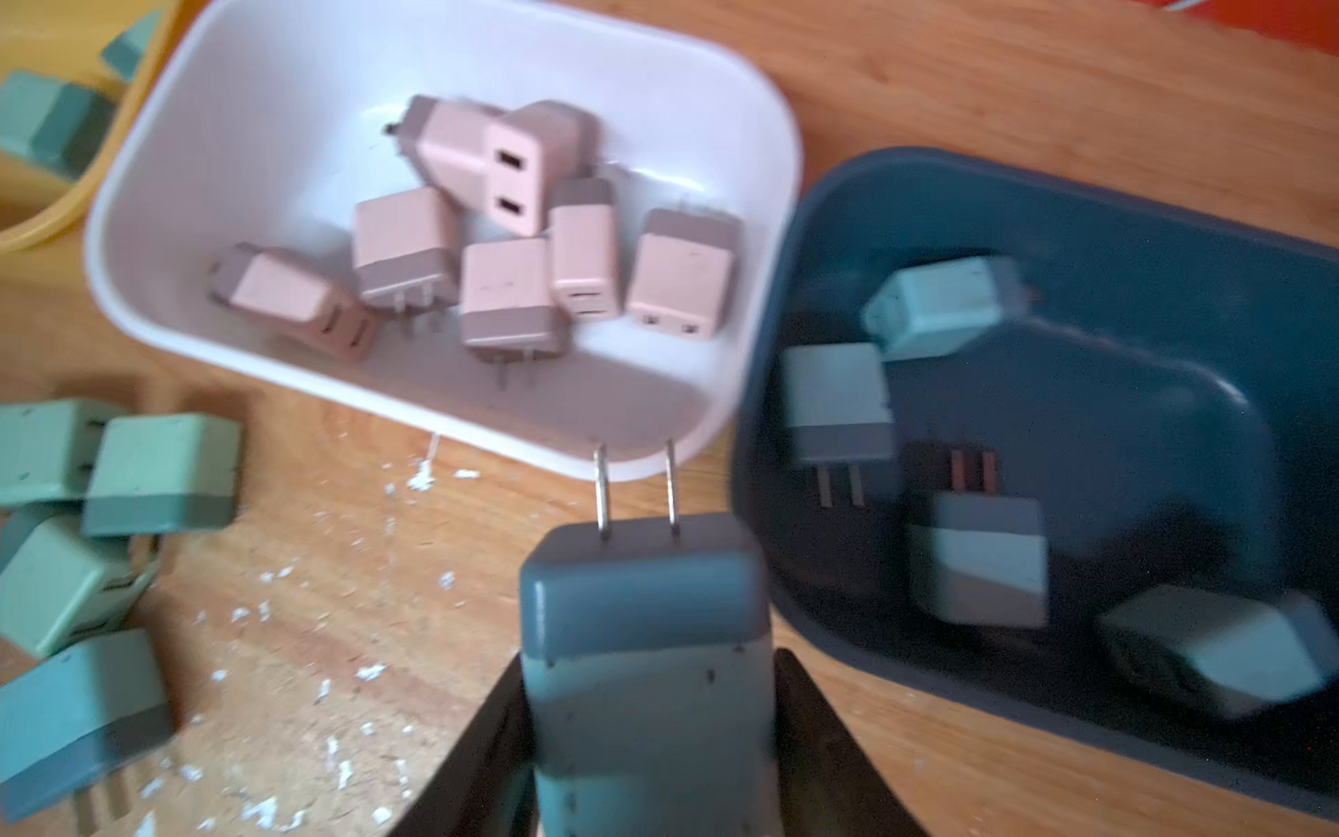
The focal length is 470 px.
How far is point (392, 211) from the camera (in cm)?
20.9
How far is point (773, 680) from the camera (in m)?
0.08
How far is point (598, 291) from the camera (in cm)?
19.2
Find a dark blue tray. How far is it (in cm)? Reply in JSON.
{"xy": [1160, 377], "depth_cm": 21.2}
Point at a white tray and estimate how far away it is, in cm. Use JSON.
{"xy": [290, 109], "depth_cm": 22.3}
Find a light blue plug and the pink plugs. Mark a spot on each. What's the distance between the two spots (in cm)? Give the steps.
Light blue plug: pixel (646, 602), depth ≈ 7.7 cm
Pink plugs: pixel (508, 290), depth ≈ 20.0 cm
Gap across the image ≈ 9.8 cm
Depth gap = 20.0 - 7.7 = 12.3 cm
Straight-line distance = √(gap across the image² + depth gap²) = √(9.8² + 12.3²) = 15.7 cm
